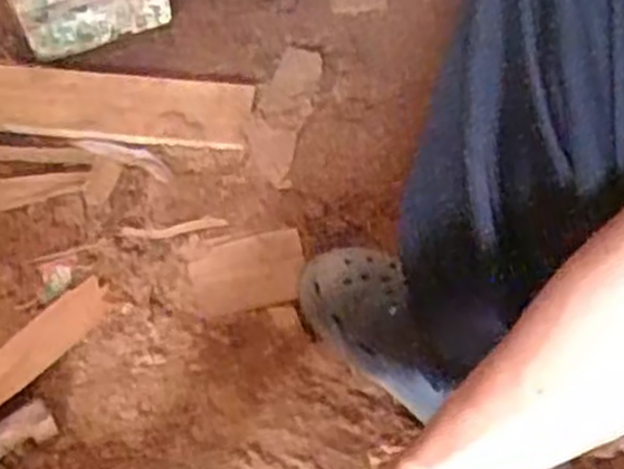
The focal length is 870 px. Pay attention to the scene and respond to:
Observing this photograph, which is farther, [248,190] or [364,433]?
[248,190]

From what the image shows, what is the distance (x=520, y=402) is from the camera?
43.2cm

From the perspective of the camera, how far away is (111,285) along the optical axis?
793 millimetres

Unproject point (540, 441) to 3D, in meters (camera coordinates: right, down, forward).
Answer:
(0.109, 0.099, 0.439)

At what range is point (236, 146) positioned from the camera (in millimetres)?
910

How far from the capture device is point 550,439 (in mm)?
438

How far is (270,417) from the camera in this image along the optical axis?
72.3cm

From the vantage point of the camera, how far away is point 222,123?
92.7cm

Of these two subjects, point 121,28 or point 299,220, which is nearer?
point 299,220

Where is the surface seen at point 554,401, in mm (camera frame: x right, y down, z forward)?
(112, 78, 426)

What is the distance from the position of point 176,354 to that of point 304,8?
1.702 feet

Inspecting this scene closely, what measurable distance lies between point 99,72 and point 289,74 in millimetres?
221

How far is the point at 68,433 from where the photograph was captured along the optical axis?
699 mm

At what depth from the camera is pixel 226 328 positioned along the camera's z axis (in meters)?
0.778

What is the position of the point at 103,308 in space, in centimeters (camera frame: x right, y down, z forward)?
(-18.9, 6.7, 77.7)

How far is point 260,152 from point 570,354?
1.808 feet

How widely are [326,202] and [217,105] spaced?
0.169 meters

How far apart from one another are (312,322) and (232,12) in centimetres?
45.3

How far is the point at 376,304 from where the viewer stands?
0.764 m

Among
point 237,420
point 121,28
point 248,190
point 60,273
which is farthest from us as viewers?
point 121,28

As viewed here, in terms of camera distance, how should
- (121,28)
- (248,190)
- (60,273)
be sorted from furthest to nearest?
(121,28)
(248,190)
(60,273)

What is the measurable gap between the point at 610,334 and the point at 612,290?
0.020 metres

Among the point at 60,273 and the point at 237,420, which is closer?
the point at 237,420
